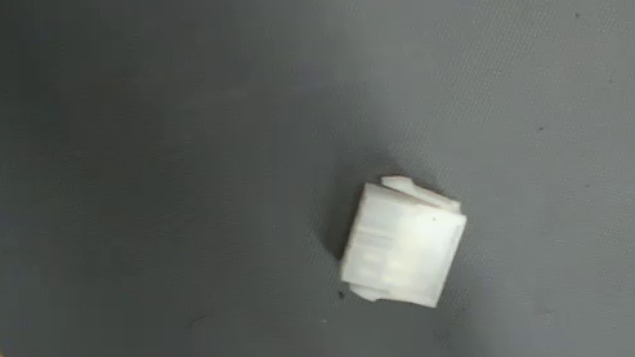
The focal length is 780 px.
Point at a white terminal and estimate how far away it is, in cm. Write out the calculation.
Position in the image: (406, 232)
Opposite edges: (384, 298), (421, 188)
Size in pixels = √((421 - 384)² + (298 - 188)²) = 116 px
Actual size ≈ 2.7 cm
Depth = focal length · actual size / size in pixels = 780 · 2.7 / 116 = 18.2 cm
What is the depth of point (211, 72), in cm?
17.4
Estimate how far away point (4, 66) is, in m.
0.172
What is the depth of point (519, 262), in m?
0.193
